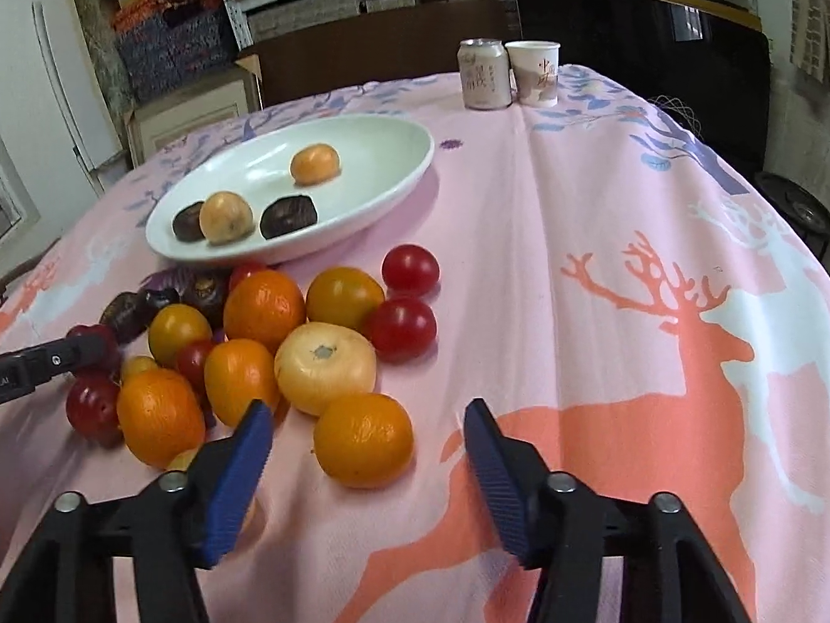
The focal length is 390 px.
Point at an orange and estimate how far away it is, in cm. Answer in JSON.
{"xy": [362, 436], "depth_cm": 12.7}
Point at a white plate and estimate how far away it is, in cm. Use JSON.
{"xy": [386, 156], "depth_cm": 33.4}
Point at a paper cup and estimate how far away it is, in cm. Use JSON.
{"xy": [532, 59], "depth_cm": 36.8}
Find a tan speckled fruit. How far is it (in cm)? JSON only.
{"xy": [226, 215], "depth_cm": 26.5}
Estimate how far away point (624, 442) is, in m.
0.123
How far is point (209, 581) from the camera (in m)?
0.114
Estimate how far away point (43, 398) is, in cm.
21.3
